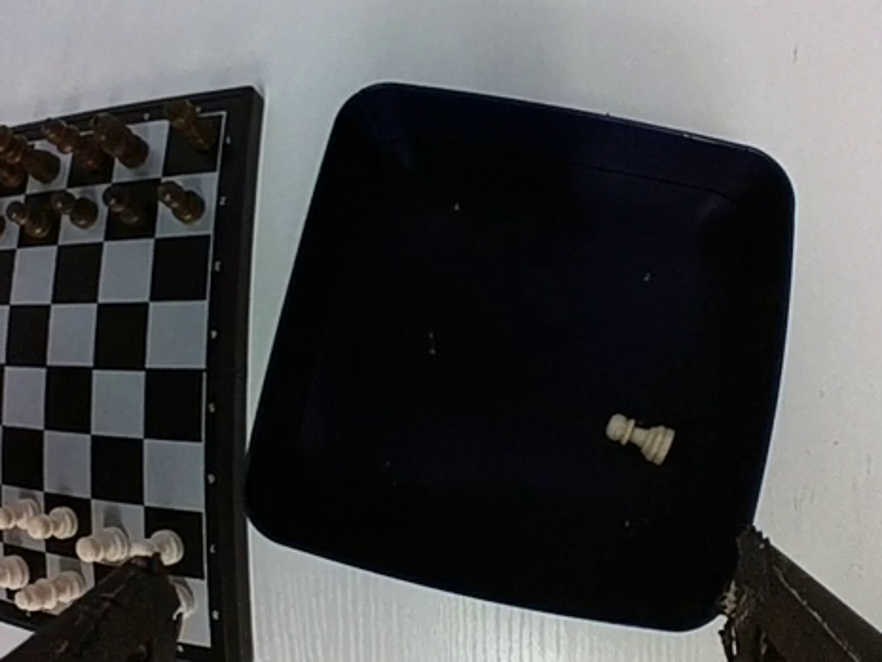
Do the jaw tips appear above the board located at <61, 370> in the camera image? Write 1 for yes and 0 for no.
0
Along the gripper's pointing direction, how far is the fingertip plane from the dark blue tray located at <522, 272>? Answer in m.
Roughly 0.194 m
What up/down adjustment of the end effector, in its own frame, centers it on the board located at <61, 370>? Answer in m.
0.084 m down
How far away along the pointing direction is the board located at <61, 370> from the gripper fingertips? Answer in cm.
Roughly 17.3 cm
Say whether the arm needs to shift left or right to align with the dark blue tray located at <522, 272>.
Right
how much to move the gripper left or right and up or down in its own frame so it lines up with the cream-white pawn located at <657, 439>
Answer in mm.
86 mm to the right and 85 mm down
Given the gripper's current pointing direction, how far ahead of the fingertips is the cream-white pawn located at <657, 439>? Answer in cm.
Roughly 13.1 cm
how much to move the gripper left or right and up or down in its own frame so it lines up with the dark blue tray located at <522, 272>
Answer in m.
0.034 m to the right and 0.041 m down
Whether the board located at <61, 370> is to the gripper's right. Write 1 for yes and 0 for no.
0
